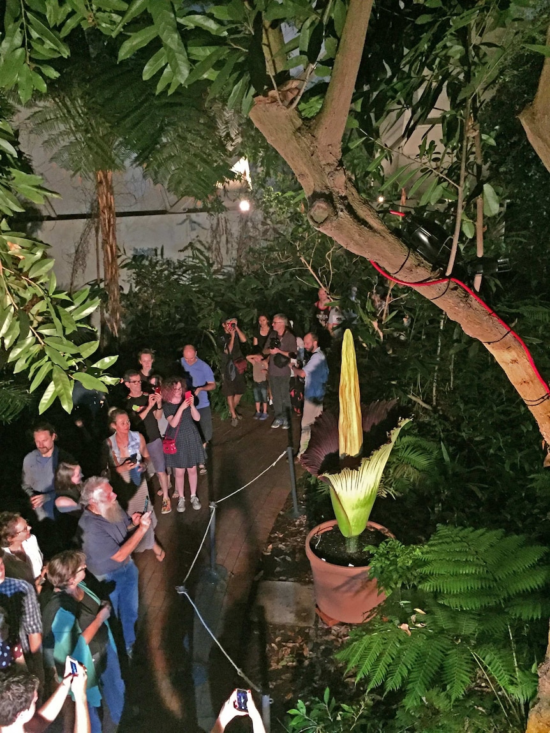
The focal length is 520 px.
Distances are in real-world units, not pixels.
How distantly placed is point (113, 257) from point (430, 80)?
4128mm

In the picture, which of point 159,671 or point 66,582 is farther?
point 159,671

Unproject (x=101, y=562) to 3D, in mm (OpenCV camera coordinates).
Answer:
(-925, 1046, 2795)

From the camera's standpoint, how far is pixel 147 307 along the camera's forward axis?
800 centimetres

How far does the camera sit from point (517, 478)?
3879 millimetres

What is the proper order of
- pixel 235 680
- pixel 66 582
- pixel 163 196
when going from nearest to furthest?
pixel 66 582 → pixel 235 680 → pixel 163 196

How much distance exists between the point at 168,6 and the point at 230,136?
25.2 inches

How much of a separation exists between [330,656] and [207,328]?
17.4 ft

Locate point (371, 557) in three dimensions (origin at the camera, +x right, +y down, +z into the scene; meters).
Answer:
(0.59, 1.17, 3.19)

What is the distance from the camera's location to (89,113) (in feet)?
3.89

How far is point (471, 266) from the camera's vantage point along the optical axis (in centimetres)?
153

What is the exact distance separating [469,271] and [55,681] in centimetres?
244

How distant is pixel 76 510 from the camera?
11.1 feet

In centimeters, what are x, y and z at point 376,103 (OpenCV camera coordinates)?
(24, -63, 126)

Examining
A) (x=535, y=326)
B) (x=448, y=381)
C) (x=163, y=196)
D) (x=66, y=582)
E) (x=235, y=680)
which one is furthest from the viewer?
(x=163, y=196)

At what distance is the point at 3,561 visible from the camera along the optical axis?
8.11 feet

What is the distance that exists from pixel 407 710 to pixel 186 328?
6.02 metres

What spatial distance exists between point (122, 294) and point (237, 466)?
12.2 feet

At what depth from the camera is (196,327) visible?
7.66m

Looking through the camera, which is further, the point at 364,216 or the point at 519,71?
the point at 519,71

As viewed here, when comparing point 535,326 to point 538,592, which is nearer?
point 538,592

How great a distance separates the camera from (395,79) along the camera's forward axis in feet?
4.18

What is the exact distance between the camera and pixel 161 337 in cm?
761
